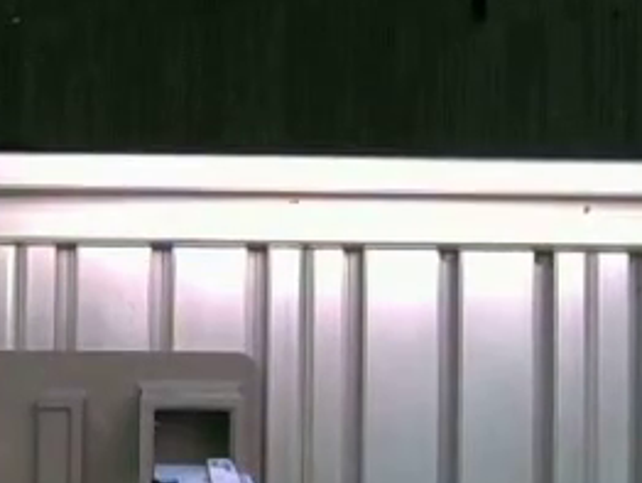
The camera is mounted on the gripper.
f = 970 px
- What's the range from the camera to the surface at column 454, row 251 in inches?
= 16.4
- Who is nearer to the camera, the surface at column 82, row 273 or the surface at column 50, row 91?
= surface at column 82, row 273
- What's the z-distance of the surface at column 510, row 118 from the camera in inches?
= 47.2
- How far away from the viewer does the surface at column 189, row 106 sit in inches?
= 45.1
